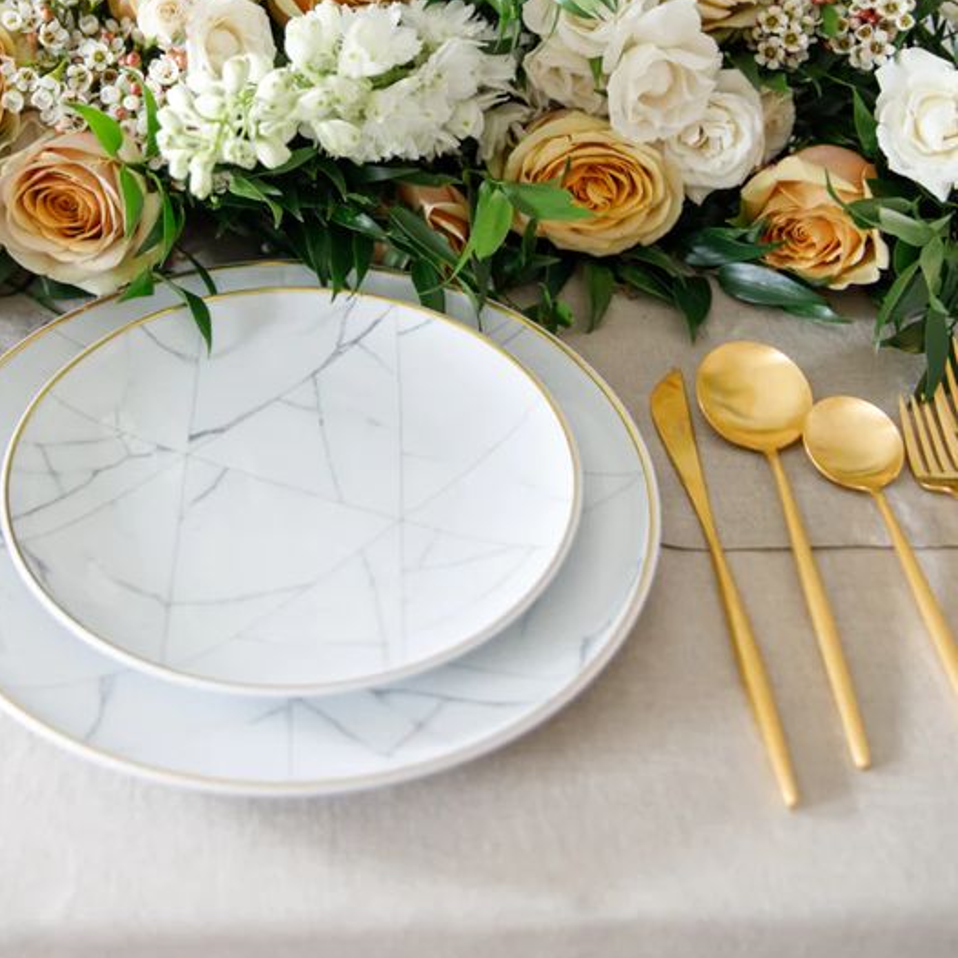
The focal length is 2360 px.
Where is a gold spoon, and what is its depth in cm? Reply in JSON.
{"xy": [771, 425], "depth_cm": 91.8}
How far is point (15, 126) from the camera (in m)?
0.98
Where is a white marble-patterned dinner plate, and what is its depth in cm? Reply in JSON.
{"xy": [277, 727], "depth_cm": 78.9}
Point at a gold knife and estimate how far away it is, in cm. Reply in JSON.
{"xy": [731, 600], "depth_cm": 84.5}
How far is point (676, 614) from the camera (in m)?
0.85
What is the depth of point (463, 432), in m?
0.90
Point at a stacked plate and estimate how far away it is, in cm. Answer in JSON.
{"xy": [285, 530], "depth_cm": 86.3}
